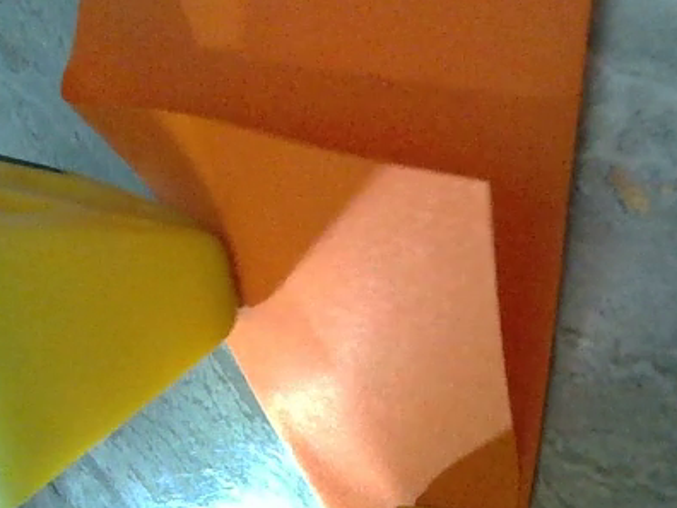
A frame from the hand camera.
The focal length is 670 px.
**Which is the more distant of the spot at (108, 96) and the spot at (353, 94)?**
spot at (108, 96)

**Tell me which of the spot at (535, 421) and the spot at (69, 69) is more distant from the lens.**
spot at (69, 69)

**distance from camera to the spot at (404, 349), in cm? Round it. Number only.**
8

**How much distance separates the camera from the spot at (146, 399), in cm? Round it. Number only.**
9

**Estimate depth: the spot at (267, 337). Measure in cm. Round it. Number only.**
10

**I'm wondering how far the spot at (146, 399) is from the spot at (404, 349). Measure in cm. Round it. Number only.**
3

